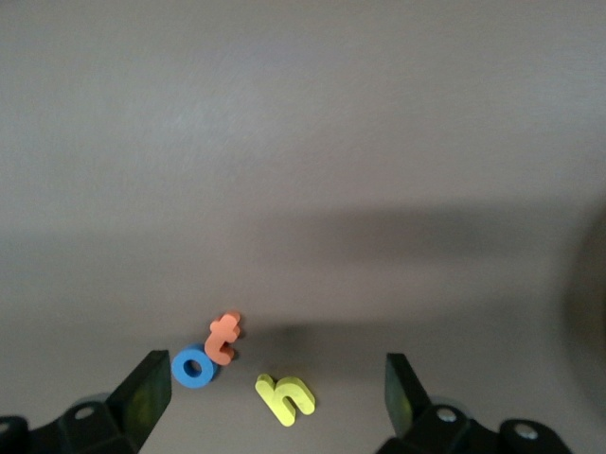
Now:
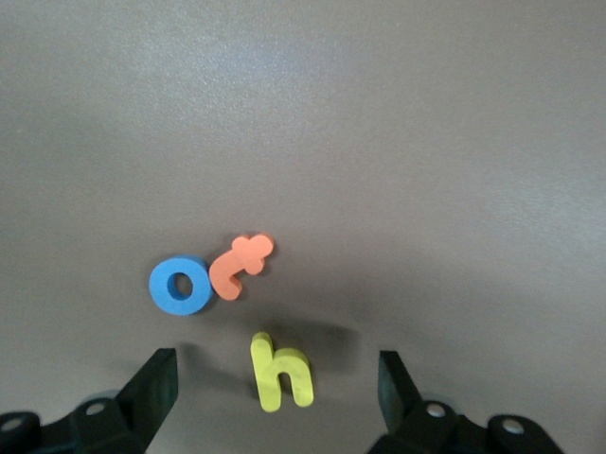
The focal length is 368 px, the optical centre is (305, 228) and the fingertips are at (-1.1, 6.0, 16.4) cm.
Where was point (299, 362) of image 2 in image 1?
[292, 385]
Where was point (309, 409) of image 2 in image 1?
[315, 413]
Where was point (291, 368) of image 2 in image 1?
[289, 392]
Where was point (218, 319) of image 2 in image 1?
[228, 377]
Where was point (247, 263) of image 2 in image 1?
[225, 336]
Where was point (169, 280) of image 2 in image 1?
[184, 367]
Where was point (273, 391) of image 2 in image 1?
[284, 411]
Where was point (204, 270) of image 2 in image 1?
[202, 352]
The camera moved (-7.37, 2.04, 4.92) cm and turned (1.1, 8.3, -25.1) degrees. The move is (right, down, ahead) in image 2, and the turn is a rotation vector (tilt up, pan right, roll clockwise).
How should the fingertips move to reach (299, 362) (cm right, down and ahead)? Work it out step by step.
Match in image 1: (292, 385)
Lens distortion: small
With the camera's turn undone = (292, 385) rotated by (-1.1, -8.3, 25.1) degrees = (169, 365)
Parallax in x = 169 − 299 = -130 px
Pixels from centre = 169 − 305 = -136 px
Depth = (focal length × move right − pixels from centre × move ahead) / parallax = (368 × (-7.37) − (-136) × 4.92) / (-130) = (-2712.16 − (-669.12)) / (-130) = -2043.04 / (-130) = 15.7 cm
Right of the camera = (x − centre x) × depth / focal length = (299 − 305) × 15.7 / 368 = -0.3 cm
Down from the camera = (y − centre y) × depth / focal length = (362 − 228) × 15.7 / 368 = 5.7 cm
Offset = (right, down, depth) − fingertips = (-0.3, 5.7, 15.7) − (-1.1, 6.0, 16.4) = (0.8, -0.3, -0.7) cm
Between the fingers? yes
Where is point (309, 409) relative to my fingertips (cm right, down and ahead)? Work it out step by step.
Match in image 1: (315, 413)
Lens distortion: small
With the camera's turn undone = (315, 413) rotated by (-1.1, -8.3, 25.1) degrees = (179, 401)
Parallax in x = 179 − 309 = -130 px
Pixels from centre = 179 − 305 = -126 px
Depth = (focal length × move right − pixels from centre × move ahead) / parallax = (368 × (-7.37) − (-126) × 4.92) / (-130) = (-2712.16 − (-619.92)) / (-130) = -2092.24 / (-130) = 16.1 cm
Right of the camera = (x − centre x) × depth / focal length = (309 − 305) × 16.1 / 368 = 0.2 cm
Down from the camera = (y − centre y) × depth / focal length = (409 − 228) × 16.1 / 368 = 7.9 cm
Offset = (right, down, depth) − fingertips = (0.2, 7.9, 16.1) − (-1.1, 6.0, 16.4) = (1.3, 1.9, -0.3) cm
Between the fingers? no
